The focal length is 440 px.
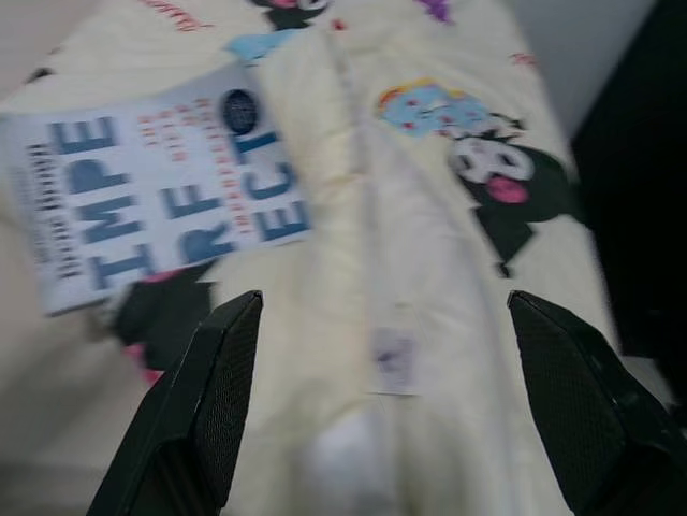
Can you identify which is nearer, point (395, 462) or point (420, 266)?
point (395, 462)

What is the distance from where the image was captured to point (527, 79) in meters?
0.615

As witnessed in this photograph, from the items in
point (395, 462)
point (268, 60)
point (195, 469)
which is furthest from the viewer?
point (268, 60)

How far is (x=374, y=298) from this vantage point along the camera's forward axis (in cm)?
27.3

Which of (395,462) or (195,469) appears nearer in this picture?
(195,469)

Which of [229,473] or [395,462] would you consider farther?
[395,462]

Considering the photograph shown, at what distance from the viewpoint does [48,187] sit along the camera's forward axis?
0.309 metres

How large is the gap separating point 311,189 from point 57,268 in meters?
0.190

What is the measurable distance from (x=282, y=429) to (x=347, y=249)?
0.384ft

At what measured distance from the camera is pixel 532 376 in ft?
0.326

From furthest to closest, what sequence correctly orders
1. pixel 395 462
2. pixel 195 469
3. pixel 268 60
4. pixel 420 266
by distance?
pixel 268 60 → pixel 420 266 → pixel 395 462 → pixel 195 469

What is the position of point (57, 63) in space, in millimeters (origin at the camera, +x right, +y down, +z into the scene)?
(-326, -213, 490)

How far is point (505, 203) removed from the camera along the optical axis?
44.2 cm

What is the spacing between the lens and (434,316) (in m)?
0.271

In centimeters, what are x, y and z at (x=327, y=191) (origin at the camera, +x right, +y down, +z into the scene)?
(-1.3, -4.6, 33.1)

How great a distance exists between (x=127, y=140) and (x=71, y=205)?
0.063 metres

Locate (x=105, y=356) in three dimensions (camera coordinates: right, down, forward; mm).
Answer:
(-190, 83, 344)

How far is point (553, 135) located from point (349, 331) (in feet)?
1.378

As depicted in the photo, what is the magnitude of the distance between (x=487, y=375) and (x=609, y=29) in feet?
3.015

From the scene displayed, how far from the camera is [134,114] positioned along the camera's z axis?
0.335m

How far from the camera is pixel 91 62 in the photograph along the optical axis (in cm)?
49.6

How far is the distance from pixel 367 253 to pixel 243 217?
4.30 inches

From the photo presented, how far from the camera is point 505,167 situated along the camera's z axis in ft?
1.579
